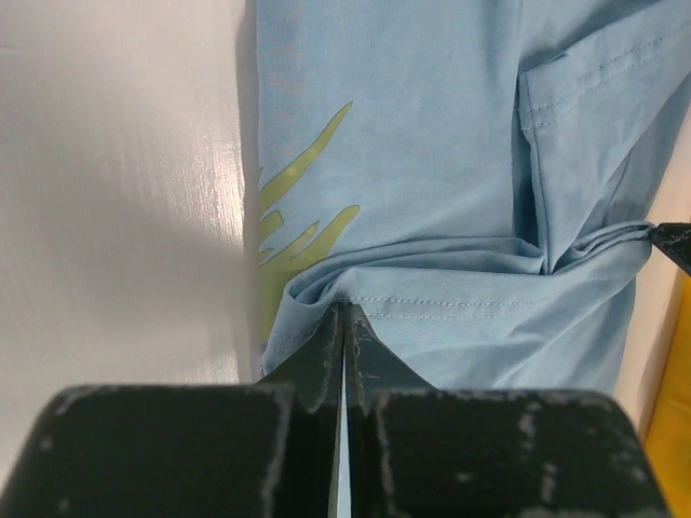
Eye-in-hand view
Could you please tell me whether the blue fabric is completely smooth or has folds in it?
The blue fabric has folds in it and is bunched up in places.
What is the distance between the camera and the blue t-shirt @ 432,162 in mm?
151 millimetres
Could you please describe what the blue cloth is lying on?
The blue cloth is lying on a pale, slightly shiny surface.
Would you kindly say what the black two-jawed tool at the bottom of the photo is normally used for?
It is normally used for gripping and moving objects.
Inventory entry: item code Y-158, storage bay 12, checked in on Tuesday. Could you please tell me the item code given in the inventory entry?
Y-158
